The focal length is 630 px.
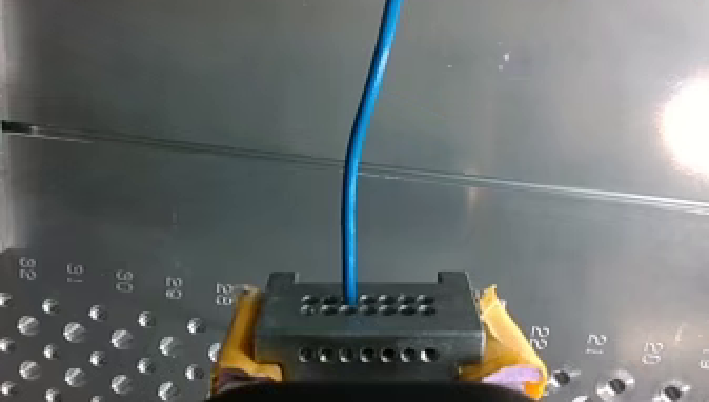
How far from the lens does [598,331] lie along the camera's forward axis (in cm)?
22.8

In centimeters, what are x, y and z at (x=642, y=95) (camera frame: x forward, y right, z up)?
(20.9, 9.4, 3.4)

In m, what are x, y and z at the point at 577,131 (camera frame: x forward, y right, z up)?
(0.214, 0.075, 0.023)

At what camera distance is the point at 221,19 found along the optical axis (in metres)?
0.22

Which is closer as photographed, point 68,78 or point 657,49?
point 657,49

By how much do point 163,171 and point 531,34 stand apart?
138 mm

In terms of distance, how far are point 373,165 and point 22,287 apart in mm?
150

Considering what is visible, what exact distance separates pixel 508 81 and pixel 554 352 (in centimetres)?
10.0

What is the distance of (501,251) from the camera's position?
22.6 cm

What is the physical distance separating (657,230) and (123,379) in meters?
0.21

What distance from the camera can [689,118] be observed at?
0.686 ft

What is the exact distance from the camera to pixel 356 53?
0.715 feet

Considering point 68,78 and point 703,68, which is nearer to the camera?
point 703,68

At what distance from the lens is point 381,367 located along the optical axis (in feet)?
0.37

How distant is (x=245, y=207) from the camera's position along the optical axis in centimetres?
23.5

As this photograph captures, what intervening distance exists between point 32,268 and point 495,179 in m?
0.18

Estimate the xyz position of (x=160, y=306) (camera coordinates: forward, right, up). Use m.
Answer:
(0.248, -0.076, -0.041)

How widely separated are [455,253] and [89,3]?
15.6cm

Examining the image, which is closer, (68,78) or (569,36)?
(569,36)

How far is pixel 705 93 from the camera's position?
20.7cm

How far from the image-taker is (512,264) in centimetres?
22.7
